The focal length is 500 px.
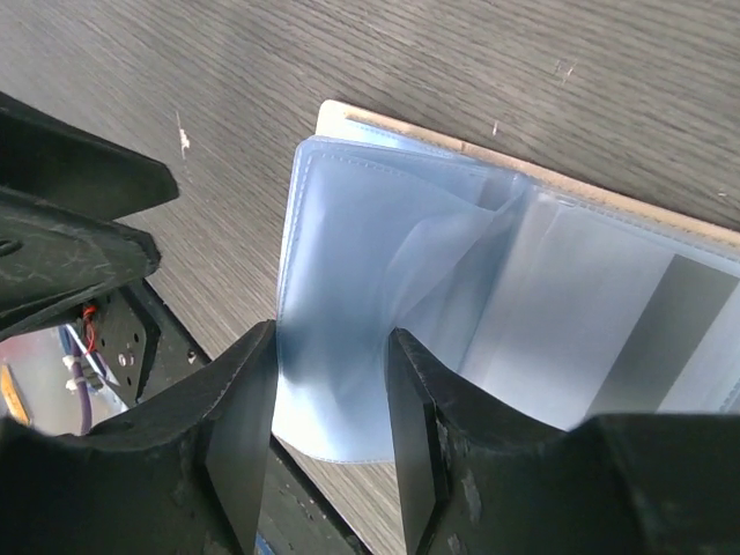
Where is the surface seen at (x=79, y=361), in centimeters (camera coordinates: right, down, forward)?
(-23.7, 6.8, 39.1)

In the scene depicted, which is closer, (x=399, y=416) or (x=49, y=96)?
(x=399, y=416)

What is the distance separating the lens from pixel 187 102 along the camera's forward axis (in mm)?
239

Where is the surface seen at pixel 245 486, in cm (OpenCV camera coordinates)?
(-2.5, 4.2, 9.8)

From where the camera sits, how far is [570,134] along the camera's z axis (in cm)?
13.3

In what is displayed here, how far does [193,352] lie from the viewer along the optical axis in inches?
10.98

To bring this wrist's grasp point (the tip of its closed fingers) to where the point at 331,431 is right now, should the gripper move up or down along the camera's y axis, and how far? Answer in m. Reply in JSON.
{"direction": "down", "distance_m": 0.028}

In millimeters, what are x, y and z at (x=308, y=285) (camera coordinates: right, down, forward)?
(-17, 2, 132)

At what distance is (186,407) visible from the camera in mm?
82

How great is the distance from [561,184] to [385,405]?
0.079 m

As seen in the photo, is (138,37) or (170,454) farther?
(138,37)

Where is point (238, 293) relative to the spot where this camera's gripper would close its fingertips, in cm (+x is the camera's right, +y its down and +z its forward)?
(-5.1, -1.0, 9.1)

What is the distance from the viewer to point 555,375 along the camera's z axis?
0.473 ft

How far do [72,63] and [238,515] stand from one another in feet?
1.104

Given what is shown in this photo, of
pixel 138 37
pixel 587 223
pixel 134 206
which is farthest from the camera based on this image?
pixel 138 37

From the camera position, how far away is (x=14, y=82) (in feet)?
1.280

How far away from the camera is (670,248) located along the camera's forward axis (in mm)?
123

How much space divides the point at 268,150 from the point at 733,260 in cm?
16.2

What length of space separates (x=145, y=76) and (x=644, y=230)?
24.9 centimetres

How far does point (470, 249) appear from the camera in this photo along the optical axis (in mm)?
142

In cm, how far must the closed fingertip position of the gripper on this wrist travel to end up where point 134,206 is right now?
9.2

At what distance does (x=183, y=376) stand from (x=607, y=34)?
26.6cm

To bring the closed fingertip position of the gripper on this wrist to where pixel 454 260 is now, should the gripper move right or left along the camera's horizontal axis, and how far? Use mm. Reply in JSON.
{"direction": "right", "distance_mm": 36}

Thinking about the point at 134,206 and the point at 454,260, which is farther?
the point at 134,206

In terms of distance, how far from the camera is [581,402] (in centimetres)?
14.1

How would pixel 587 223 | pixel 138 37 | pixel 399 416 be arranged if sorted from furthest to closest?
pixel 138 37 → pixel 587 223 → pixel 399 416
